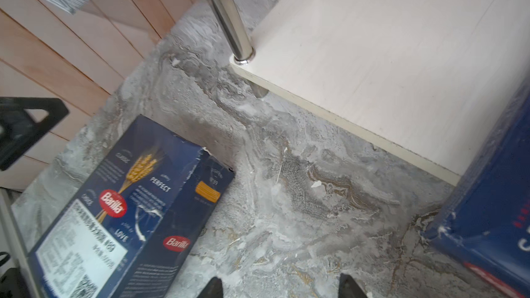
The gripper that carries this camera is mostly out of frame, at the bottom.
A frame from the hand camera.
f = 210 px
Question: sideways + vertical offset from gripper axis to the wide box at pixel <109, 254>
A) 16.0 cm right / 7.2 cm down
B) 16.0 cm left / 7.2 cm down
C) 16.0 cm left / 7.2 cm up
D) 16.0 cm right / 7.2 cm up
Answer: B) 16.0 cm left / 7.2 cm down

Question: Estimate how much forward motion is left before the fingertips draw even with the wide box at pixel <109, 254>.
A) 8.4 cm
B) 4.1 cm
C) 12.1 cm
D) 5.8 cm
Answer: A) 8.4 cm

